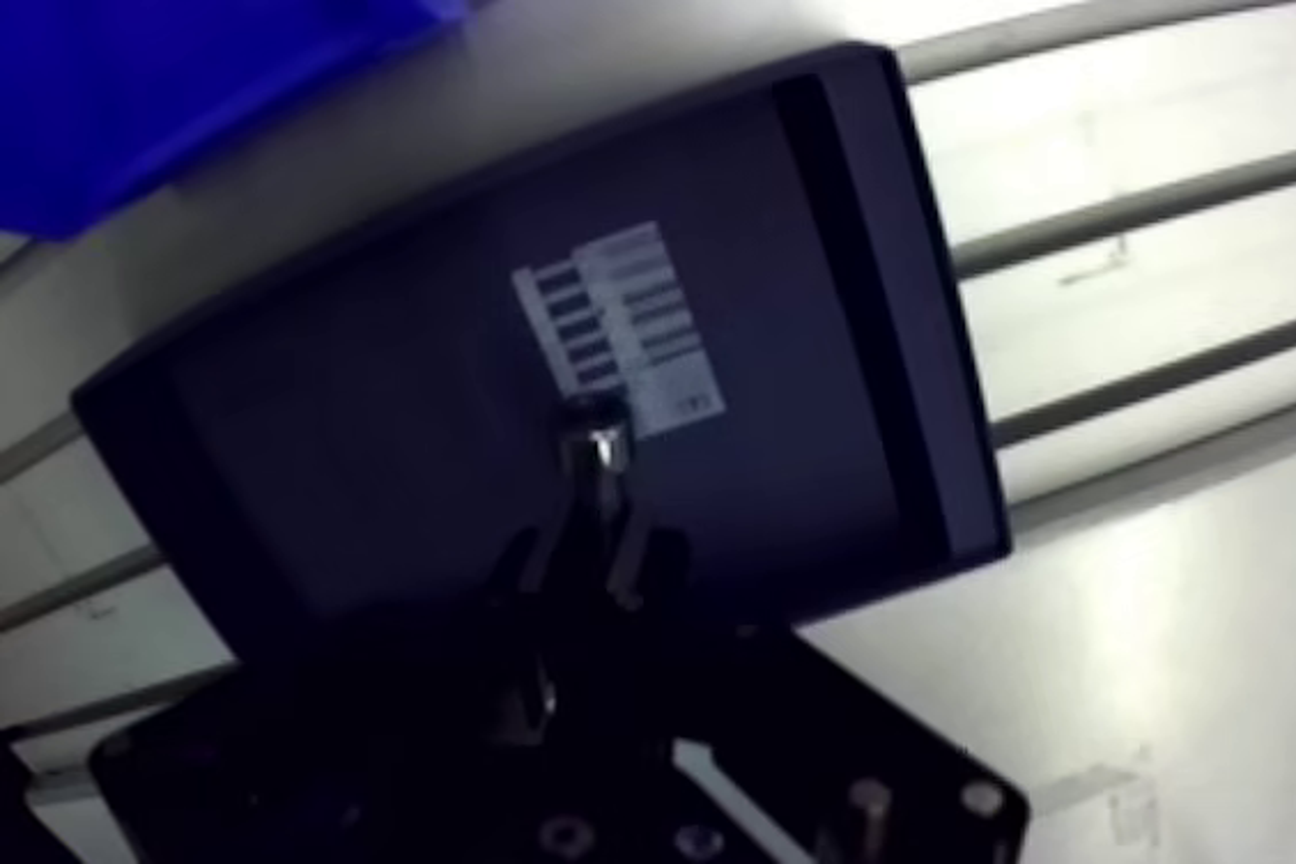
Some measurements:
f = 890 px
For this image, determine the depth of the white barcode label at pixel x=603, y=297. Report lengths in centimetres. Close to 19.7 centimetres.
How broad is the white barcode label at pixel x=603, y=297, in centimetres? Roughly 3.6 centimetres.
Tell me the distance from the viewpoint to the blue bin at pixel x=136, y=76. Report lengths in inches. Depth: 6.3 inches.
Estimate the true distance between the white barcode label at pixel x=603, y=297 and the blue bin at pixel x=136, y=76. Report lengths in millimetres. The distance is about 134 millimetres.
